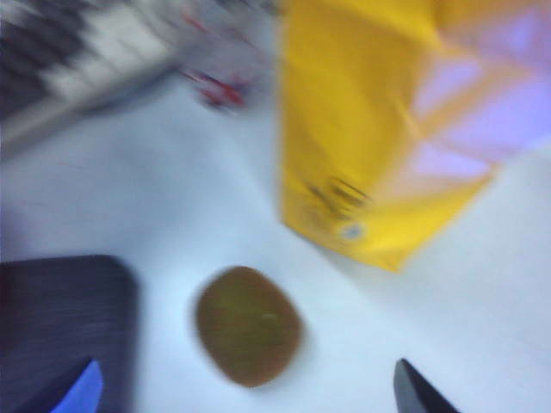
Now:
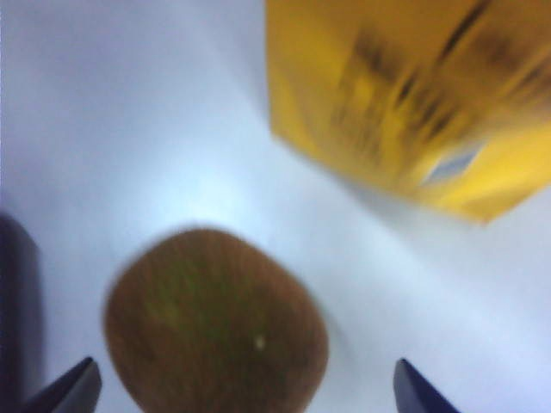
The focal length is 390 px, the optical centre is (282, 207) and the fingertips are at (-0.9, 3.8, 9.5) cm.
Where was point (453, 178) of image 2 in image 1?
[358, 239]
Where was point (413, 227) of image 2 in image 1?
[358, 275]
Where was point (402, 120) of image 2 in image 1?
[326, 211]
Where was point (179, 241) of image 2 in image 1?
[232, 271]
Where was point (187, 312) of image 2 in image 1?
[235, 301]
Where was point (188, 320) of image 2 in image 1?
[235, 305]
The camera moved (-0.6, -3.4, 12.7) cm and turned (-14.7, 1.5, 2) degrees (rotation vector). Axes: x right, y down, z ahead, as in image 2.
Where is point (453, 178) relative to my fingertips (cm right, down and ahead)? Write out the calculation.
Same point in image 1: (358, 239)
Lens distortion: small
Corrected for the turn = (358, 239) rotated by (14.7, -1.5, -2) degrees = (348, 136)
Shift in x = 348 - 453 = -105 px
Pixels from centre = 348 - 282 = 66 px
Depth = (focal length * move right - pixels from centre * move ahead) / shift = (390 * (-0.6) - 66 * 12.7) / (-105) = (-234 - 838.2) / (-105) = -1072.2 / (-105) = 10.2 cm
Right of the camera = (x - centre x) * depth / focal length = (453 - 282) * 10.2 / 390 = 4.5 cm
Down from the camera = (y - centre y) * depth / focal length = (178 - 207) * 10.2 / 390 = -0.8 cm
Offset = (right, down, depth) - fingertips = (4.5, -0.8, 10.2) - (-0.9, 3.8, 9.5) = (5.4, -4.6, 0.7) cm
If I closed now, would that point be between the fingertips? no
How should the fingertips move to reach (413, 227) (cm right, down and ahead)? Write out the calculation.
Same point in image 1: (358, 275)
Lens distortion: small
Corrected for the turn = (358, 275) rotated by (14.7, -1.5, -2) degrees = (347, 172)
Shift in x = 347 - 413 = -66 px
Pixels from centre = 347 - 282 = 65 px
Depth = (focal length * move right - pixels from centre * move ahead) / shift = (390 * (-0.6) - 65 * 12.7) / (-66) = (-234 - 825.5) / (-66) = -1059.5 / (-66) = 16.1 cm
Right of the camera = (x - centre x) * depth / focal length = (413 - 282) * 16.1 / 390 = 5.4 cm
Down from the camera = (y - centre y) * depth / focal length = (227 - 207) * 16.1 / 390 = 0.8 cm
Offset = (right, down, depth) - fingertips = (5.4, 0.8, 16.1) - (-0.9, 3.8, 9.5) = (6.3, -3.0, 6.6) cm
If I closed now, would that point be between the fingertips? no
